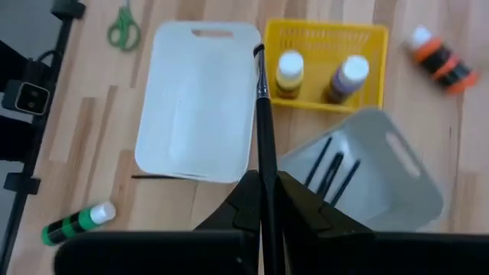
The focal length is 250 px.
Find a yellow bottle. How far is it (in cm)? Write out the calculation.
Pixel: (289, 76)
Opposite edges: (276, 74), (302, 74)
Apparent span = 302 - 276 = 26 px
True span: about 3.0 cm
Distance = focal length * true span / apparent span = 250 * 3.0 / 26 = 28.8 cm
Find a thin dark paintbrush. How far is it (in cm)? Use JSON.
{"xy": [344, 186], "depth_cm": 33.8}
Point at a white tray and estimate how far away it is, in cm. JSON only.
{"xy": [195, 126], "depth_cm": 37.9}
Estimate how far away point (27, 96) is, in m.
0.38
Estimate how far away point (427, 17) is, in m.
0.36
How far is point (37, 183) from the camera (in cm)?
39.6
